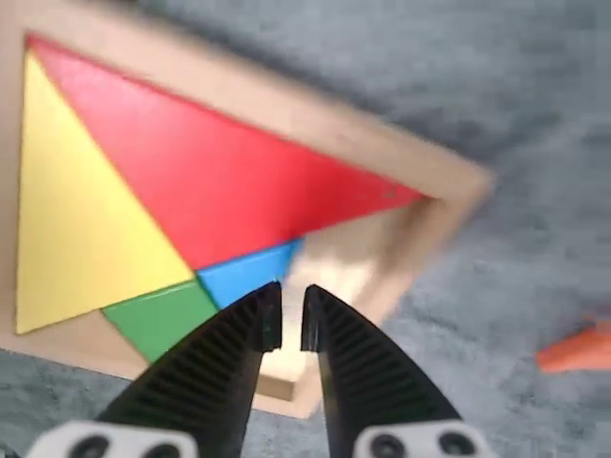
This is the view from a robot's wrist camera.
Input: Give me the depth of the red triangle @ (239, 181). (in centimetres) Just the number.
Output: 11.1
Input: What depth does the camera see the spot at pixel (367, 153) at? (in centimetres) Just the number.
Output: 10.6
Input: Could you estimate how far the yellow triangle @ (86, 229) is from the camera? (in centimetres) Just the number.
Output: 12.0
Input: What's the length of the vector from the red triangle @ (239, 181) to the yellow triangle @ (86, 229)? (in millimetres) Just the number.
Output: 46
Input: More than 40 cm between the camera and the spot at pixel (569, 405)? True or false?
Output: False.
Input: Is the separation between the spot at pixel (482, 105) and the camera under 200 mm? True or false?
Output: True.
